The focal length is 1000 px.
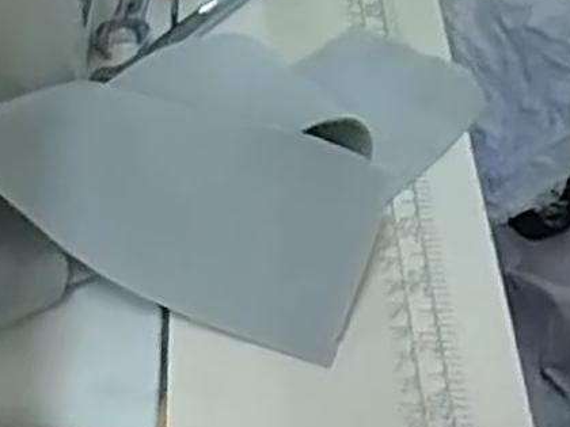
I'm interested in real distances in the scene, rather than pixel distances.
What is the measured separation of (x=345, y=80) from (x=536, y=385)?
696 mm

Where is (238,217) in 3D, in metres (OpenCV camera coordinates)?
(-0.018, 0.002, 0.371)

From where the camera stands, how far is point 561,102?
864 millimetres

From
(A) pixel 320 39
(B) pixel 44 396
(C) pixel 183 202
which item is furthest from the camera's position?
(A) pixel 320 39

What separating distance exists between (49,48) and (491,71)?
0.67 m

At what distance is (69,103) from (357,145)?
113 millimetres

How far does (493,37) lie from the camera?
1012mm

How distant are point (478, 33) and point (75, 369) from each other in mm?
775

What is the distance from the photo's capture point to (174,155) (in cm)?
37.5

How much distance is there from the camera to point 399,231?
382mm

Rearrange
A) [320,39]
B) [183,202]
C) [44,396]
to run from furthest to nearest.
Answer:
[320,39], [183,202], [44,396]

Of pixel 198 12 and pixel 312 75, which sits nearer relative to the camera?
pixel 312 75

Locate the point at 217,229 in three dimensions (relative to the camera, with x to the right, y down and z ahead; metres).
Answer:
(-0.025, 0.006, 0.372)

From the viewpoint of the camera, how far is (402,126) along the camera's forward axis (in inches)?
16.01

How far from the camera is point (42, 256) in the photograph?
1.142ft

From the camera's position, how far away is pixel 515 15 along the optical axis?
100.6cm

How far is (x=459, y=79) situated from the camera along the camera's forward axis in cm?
42.1

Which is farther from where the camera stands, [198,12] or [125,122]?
[198,12]

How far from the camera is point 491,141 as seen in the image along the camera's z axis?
3.121ft

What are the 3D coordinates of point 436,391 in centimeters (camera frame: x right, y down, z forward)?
(5.0, 6.0, 33.8)

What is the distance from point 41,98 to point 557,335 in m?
0.73

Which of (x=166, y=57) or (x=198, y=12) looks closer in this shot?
(x=166, y=57)

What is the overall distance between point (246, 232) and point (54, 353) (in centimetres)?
8.3
